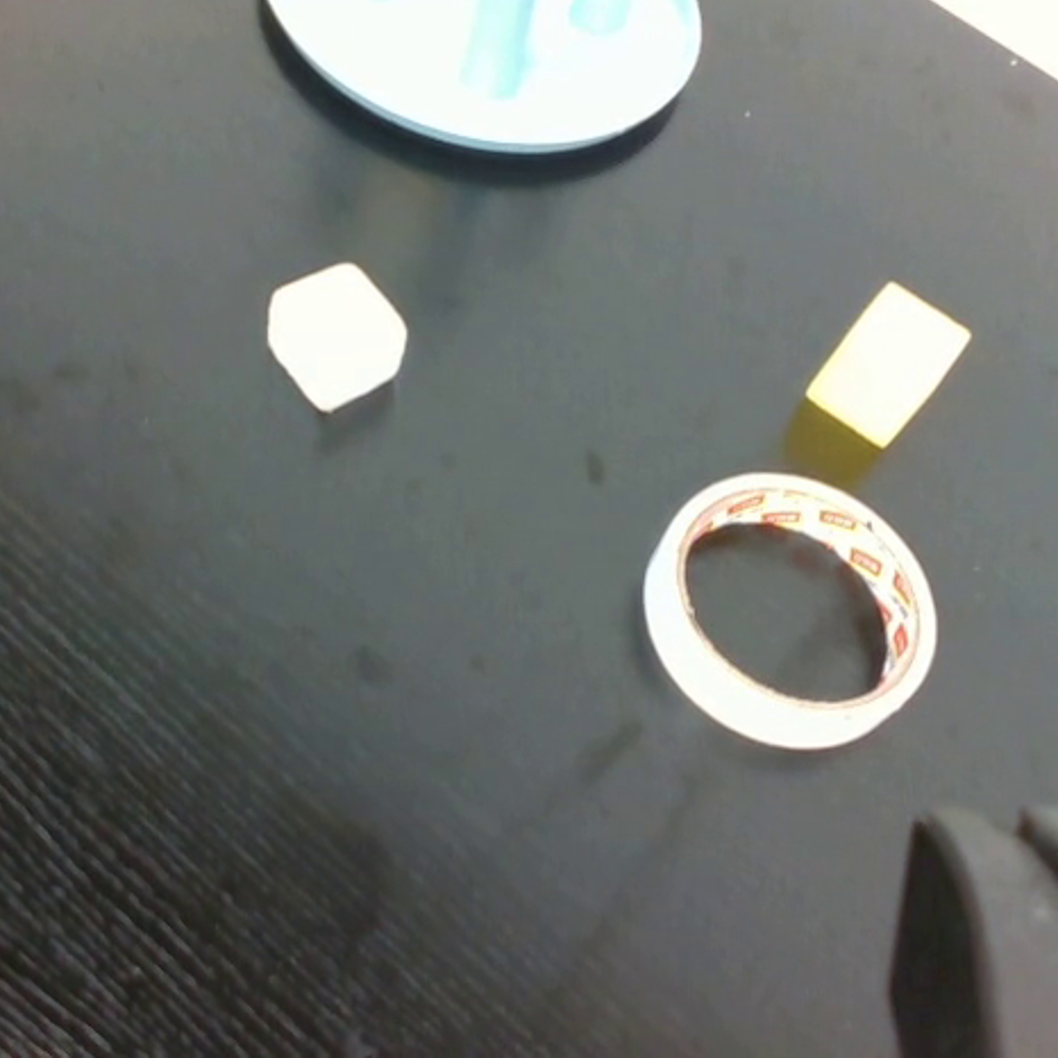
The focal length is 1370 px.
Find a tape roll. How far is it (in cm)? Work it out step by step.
Position in the image: (793, 502)
Opposite edges: (683, 507), (891, 715)
Size in the image = sqrt((891 - 683)^2 + (715 - 507)^2) = 294 px
Actual size ≈ 9.3 cm
Distance = focal length * actual size / size in the image = 1370 * 9.3 / 294 = 43.3 cm
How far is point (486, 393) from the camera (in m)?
0.490
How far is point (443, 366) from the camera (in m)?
0.492
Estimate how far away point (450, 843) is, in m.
0.400
